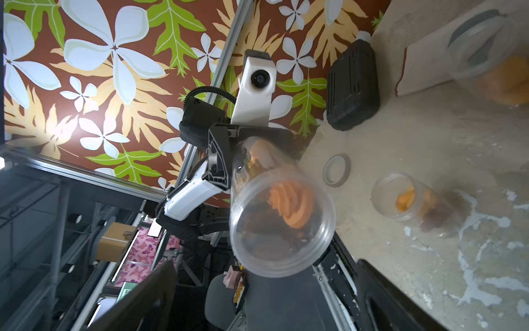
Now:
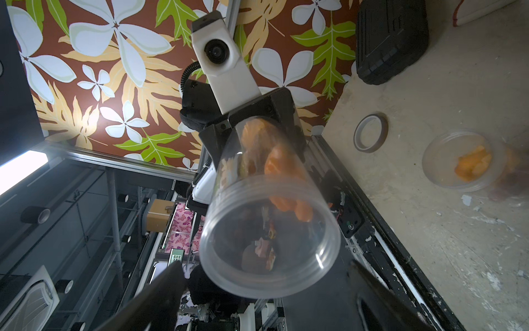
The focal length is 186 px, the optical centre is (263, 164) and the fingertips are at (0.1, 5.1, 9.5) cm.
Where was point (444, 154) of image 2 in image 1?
[388, 191]
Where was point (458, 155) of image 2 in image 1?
[398, 192]
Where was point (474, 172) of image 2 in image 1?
[407, 206]
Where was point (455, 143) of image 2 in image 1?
[395, 183]
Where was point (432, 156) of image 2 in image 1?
[378, 191]
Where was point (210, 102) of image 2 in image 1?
[209, 120]
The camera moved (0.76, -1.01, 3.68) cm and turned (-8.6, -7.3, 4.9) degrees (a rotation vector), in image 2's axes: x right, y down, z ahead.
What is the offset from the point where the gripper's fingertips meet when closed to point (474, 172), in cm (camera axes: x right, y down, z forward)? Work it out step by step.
Same point in image 1: (407, 206)
Lens distortion: small
With the camera's turn undone = (407, 206) rotated by (8.6, 7.3, -4.9) degrees = (448, 166)
Parallax in x = 448 - 474 = -26 px
Pixels from centre = 448 - 263 = 185 px
Depth = (focal length × move right - pixels from centre × move ahead) / parallax = (186 × 0.76 - 185 × 3.68) / (-26) = (141.36 - 680.8) / (-26) = -539.44 / (-26) = 20.7 cm
Right of the camera ≈ 23.7 cm
Down from the camera ≈ 0.9 cm
From the fingertips = (right, down, depth) - fingertips = (23.7, 0.9, 20.7) - (0.1, 5.1, 9.5) = (23.6, -4.2, 11.2) cm
Between the fingers? no
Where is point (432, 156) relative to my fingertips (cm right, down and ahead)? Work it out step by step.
Same point in image 1: (378, 191)
Lens distortion: small
With the camera's turn undone = (378, 191) rotated by (8.6, 7.3, -4.9) degrees = (414, 152)
Parallax in x = 414 - 432 = -18 px
Pixels from centre = 414 - 263 = 151 px
Depth = (focal length × move right - pixels from centre × move ahead) / parallax = (186 × 0.76 - 151 × 3.68) / (-18) = (141.36 - 555.68) / (-18) = -414.32 / (-18) = 23.0 cm
Right of the camera = (x - centre x) × depth / focal length = (432 - 263) × 23.0 / 186 = 20.9 cm
Down from the camera = (y - centre y) × depth / focal length = (156 - 164) × 23.0 / 186 = -1.0 cm
From the fingertips = (right, down, depth) - fingertips = (20.9, -1.0, 23.0) - (0.1, 5.1, 9.5) = (20.8, -6.1, 13.5) cm
Between the fingers? no
